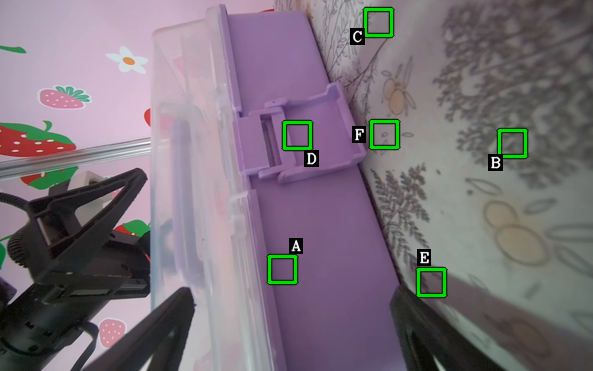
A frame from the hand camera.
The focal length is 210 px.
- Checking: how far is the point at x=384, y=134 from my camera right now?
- The point at x=384, y=134 sits about 10.1 cm away.
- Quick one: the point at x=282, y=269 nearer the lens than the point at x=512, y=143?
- no
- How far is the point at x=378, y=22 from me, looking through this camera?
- About 9.0 cm.
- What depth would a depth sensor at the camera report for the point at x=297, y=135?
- The point at x=297, y=135 sits about 12.4 cm away.
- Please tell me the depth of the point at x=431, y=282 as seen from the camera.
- Looks like 8.8 cm.
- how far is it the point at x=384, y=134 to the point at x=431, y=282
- Around 6.4 cm.
